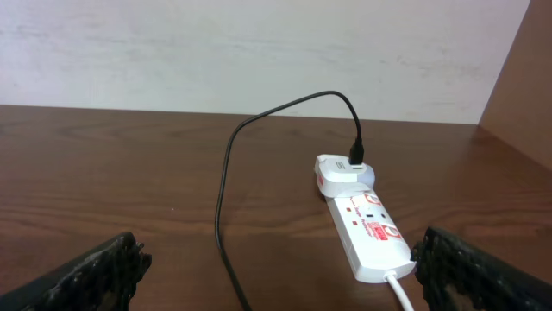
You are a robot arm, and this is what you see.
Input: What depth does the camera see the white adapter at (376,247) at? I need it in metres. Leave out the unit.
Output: 0.285
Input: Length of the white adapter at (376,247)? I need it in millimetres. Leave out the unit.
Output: 152
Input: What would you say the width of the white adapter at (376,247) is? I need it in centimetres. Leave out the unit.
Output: 6.1
